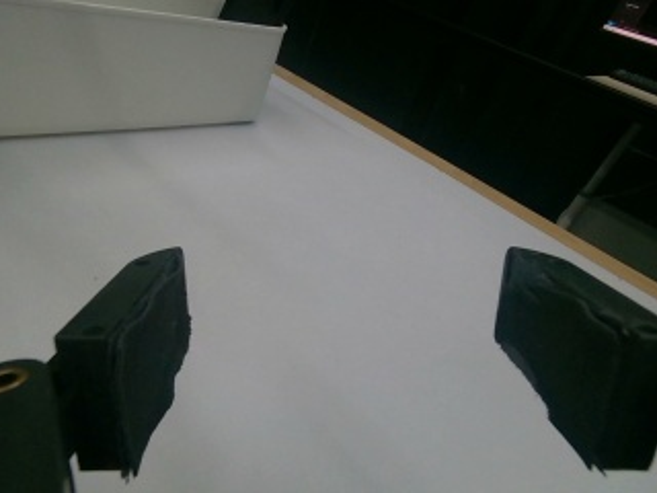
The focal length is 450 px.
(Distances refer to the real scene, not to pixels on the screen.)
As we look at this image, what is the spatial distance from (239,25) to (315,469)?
33.6 cm

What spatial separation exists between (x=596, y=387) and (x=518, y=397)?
0.659 ft

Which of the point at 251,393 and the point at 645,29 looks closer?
the point at 251,393

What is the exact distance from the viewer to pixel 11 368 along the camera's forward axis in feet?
0.200

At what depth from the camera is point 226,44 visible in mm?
369

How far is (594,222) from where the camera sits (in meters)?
1.647

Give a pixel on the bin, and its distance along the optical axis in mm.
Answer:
(95,70), 309 mm

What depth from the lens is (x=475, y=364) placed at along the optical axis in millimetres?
262

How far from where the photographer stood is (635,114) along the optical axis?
1.000 meters

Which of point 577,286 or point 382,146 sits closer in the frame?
point 577,286

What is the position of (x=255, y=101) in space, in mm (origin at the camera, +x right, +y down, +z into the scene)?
(-72, -142, 435)

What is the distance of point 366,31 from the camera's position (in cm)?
156.0

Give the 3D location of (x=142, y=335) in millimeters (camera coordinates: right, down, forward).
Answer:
(-30, 15, 71)

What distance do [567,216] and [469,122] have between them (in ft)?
1.611

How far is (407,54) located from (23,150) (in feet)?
4.780

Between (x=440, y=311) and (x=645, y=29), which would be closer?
(x=440, y=311)

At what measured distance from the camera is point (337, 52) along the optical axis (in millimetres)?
1618

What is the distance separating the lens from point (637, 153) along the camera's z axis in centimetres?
153.1
